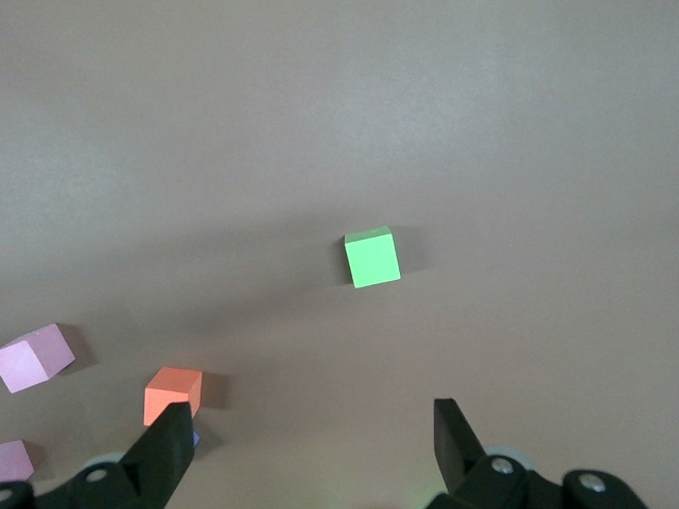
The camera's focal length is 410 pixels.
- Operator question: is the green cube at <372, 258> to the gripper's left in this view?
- No
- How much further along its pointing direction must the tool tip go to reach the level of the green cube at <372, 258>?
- In the pointing direction, the distance still to close between the jaws and the green cube at <372, 258> is 0.360 meters.
